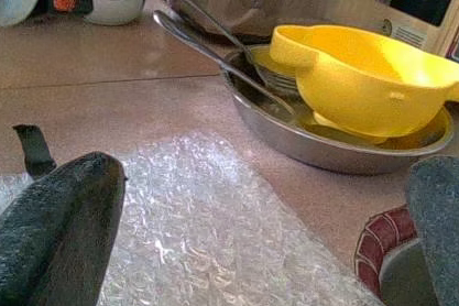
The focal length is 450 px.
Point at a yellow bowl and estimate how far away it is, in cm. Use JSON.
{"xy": [369, 84], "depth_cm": 25.9}
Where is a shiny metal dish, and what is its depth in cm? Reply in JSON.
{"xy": [319, 146], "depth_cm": 25.2}
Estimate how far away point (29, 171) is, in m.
0.212
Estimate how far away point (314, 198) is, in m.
0.244
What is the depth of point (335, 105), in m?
0.278
